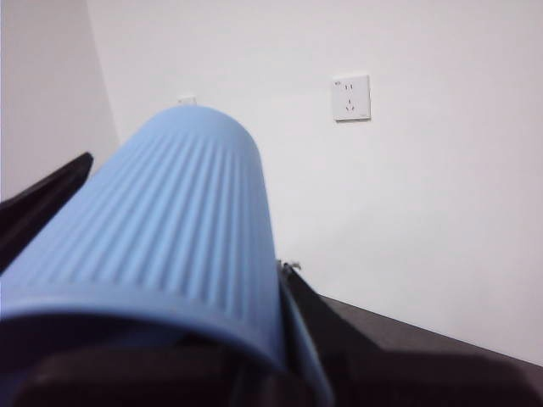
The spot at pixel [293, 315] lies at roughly 97 mm from the camera.
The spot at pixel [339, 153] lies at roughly 834 mm from the camera.
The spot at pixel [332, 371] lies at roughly 65 mm from the camera.
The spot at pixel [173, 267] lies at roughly 84 mm from the camera.
